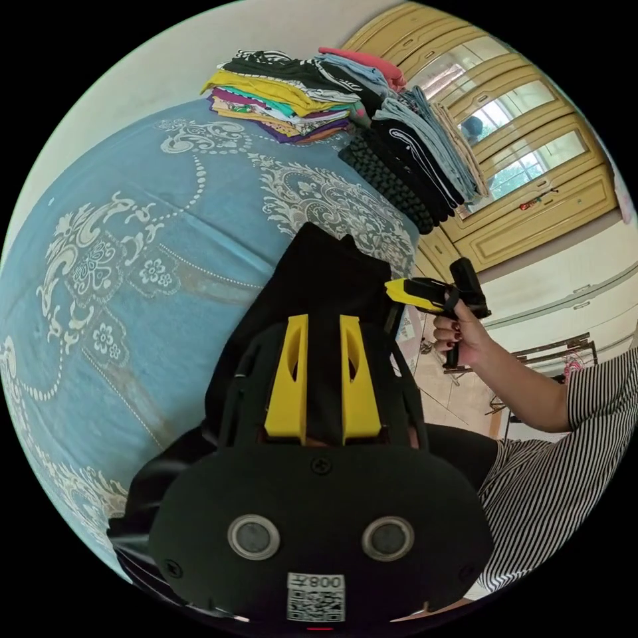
Prompt: Given point [428, 325] and point [404, 272], return the one farther from the camera. Format: JSON
Response: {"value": "point [428, 325]"}

Prompt: So how far away from us is point [369, 246] in this picture? Answer in metres. Format: JSON
Response: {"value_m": 0.365}

Prompt: Is point [471, 291] less than 0.4 m from the camera? Format: JSON
Response: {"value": true}

Prompt: I'm checking: point [248, 286] further than 0.1 m from the camera? Format: JSON
Response: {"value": true}

